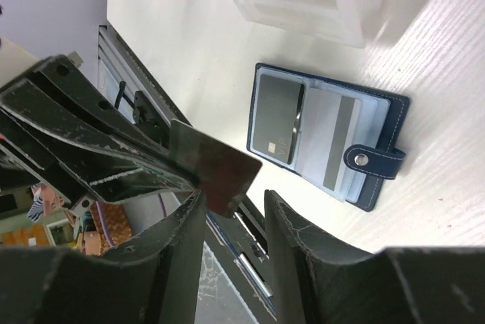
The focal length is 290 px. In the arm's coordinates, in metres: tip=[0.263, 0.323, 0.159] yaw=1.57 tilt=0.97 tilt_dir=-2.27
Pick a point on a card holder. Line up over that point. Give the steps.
Card holder: pixel (376, 161)
Going straight down, the gripper lands at: (348, 151)
Error right in the image ≈ 0.019 m
Error up in the image ≈ -0.005 m
Image right, in the arm's axes = (cos(yaw), sin(yaw)) = (cos(1.57), sin(1.57)) = (0.001, 1.000)
Image up, in the arm's axes = (-sin(yaw), cos(yaw)) = (-1.000, 0.001)
Move = error right * image right + error up * image up = 0.019 * (0.001, 1.000) + (-0.005) * (-1.000, 0.001) = (0.005, 0.019) m
Goal = tip + move = (0.263, 0.323) + (0.005, 0.019) = (0.268, 0.342) m
Length of the move = sqrt(0.005^2 + 0.019^2) = 0.01965 m
Lined up already (within 0.02 m)? 0.01965 < 0.02, so yes
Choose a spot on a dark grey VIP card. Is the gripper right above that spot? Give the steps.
Dark grey VIP card: pixel (281, 92)
Going straight down, the gripper lands at: (348, 151)
Error right in the image ≈ -0.089 m
Error up in the image ≈ 0.037 m
Image right, in the arm's axes = (cos(yaw), sin(yaw)) = (cos(1.57), sin(1.57)) = (0.001, 1.000)
Image up, in the arm's axes = (-sin(yaw), cos(yaw)) = (-1.000, 0.001)
Move = error right * image right + error up * image up = -0.089 * (0.001, 1.000) + 0.037 * (-1.000, 0.001) = (-0.037, -0.089) m
Goal = tip + move = (0.263, 0.323) + (-0.037, -0.089) = (0.226, 0.234) m
Length of the move = sqrt((-0.037)^2 + (-0.089)^2) = 0.096 m
Lined up (within 0.02 m)? 0.096 >= 0.02, so no
